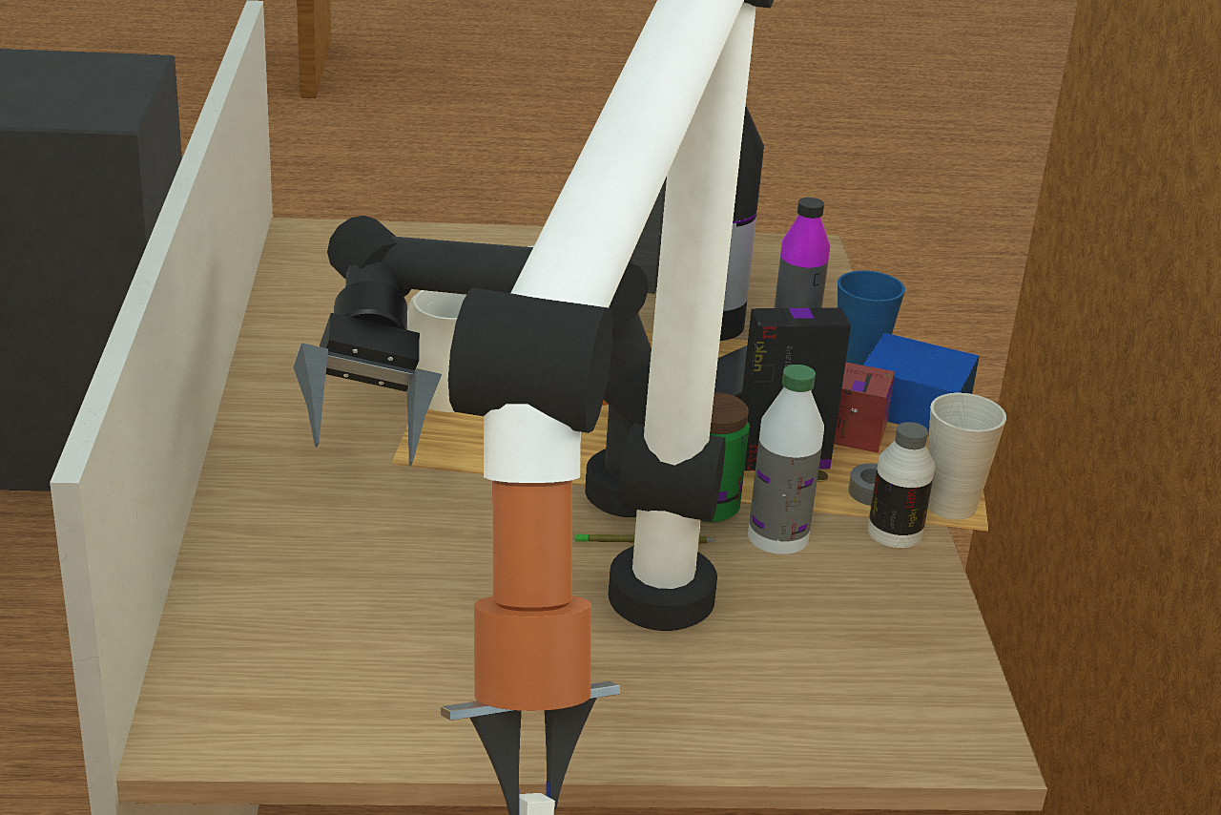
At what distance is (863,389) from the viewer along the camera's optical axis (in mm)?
1862

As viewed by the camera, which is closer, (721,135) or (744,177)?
(721,135)

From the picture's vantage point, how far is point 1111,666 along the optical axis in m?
2.050

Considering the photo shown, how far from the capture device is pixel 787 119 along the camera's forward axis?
4589 mm

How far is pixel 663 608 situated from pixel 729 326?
0.573 meters

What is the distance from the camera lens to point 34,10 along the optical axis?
16.330 ft

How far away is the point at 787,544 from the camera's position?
171.4 cm

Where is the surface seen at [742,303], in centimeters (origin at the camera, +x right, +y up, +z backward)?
(15.6, 12.2, -207.9)

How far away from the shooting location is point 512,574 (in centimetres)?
104.1

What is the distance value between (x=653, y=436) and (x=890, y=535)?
32.6 centimetres

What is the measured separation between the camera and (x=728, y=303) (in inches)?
81.16

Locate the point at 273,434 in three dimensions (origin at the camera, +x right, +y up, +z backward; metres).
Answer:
(-0.355, -0.029, -1.853)

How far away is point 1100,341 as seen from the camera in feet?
6.939

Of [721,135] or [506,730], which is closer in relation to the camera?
[506,730]

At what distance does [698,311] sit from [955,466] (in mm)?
411

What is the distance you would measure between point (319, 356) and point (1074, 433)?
3.377 feet

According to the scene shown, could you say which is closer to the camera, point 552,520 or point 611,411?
point 552,520
